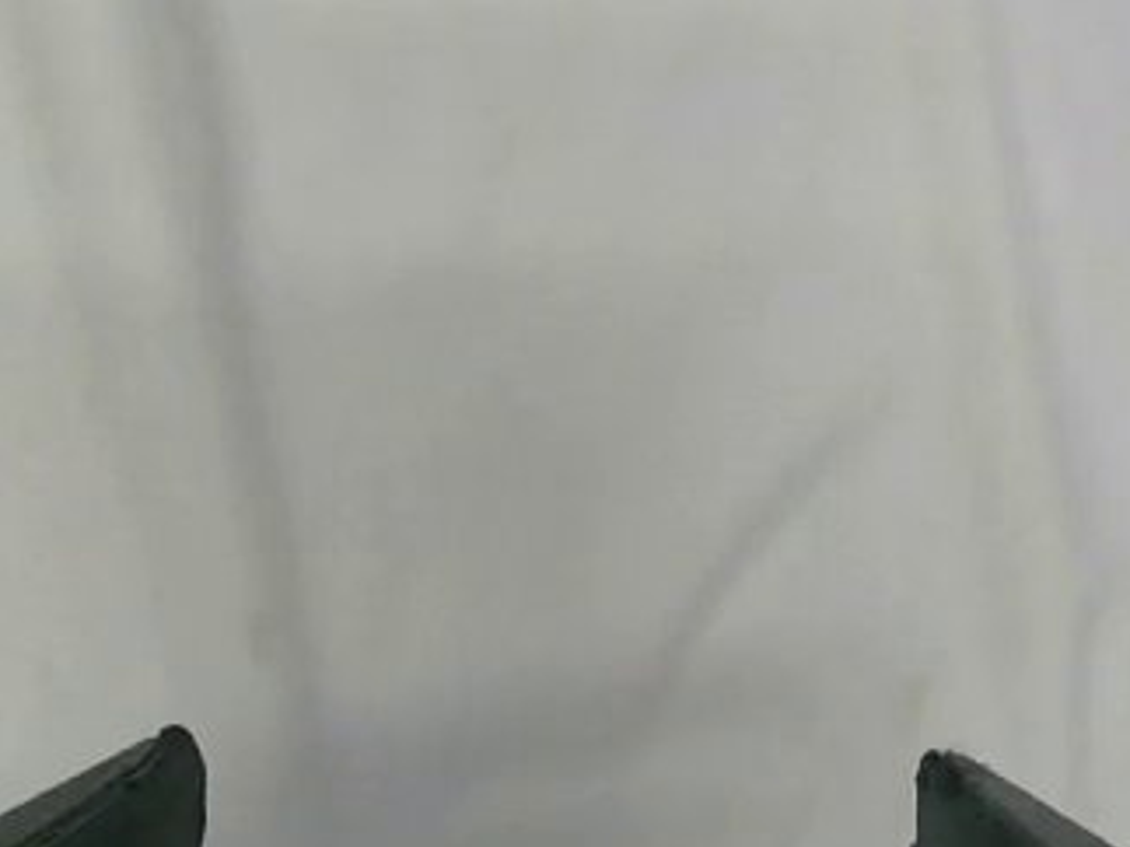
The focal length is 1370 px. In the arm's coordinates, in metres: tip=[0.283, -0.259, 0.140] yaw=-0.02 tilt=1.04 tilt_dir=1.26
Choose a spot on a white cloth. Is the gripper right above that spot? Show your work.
White cloth: at (578, 309)
Going straight down, the gripper lands at: (290, 757)
Error right in the image ≈ 0.057 m
Error up in the image ≈ 0.094 m
Image right, in the arm's axes = (cos(yaw), sin(yaw)) = (cos(-0.02), sin(-0.02)) = (1.000, -0.020)
Image up, in the arm's axes = (-sin(yaw), cos(yaw)) = (0.020, 1.000)
Move = error right · image right + error up · image up = 0.057 · (1.000, -0.020) + 0.094 · (0.020, 1.000) = (0.059, 0.093) m
Goal = tip + move = (0.283, -0.259) + (0.059, 0.093) = (0.342, -0.166) m
Distance to move = √(0.059² + 0.093²) = 0.110 m
Lined up (within 0.02 m)? 0.110 ≥ 0.02, so no
